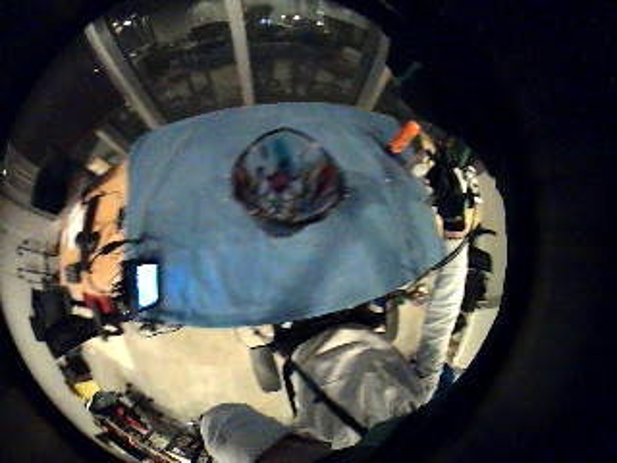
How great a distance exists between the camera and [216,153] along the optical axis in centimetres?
43.8

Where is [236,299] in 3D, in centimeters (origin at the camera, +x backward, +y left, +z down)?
(-37.7, 7.4, 17.0)

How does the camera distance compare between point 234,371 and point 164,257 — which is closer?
point 164,257

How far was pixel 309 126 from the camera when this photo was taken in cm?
45.0

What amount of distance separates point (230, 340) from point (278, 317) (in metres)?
1.034

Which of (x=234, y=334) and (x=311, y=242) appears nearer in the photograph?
(x=311, y=242)

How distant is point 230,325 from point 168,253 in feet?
0.889

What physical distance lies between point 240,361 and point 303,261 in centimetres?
127.6

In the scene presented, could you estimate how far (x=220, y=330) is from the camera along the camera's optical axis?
3.611 feet

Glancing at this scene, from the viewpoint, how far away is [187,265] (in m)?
0.392

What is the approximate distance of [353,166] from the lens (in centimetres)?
42.7

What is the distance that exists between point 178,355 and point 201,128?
70.37 inches

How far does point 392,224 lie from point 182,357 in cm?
184.5

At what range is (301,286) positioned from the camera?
0.381 metres

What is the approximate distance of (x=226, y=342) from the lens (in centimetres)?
108.6

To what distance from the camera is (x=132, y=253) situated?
397 millimetres

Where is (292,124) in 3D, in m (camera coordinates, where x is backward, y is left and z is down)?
(-0.451, -0.099, -0.399)

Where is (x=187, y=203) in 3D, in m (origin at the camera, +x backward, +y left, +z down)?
(-0.417, 0.229, -0.098)

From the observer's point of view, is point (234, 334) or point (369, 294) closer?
point (369, 294)

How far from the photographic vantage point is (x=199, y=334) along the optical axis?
1.094 m

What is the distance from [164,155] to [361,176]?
69.7 cm
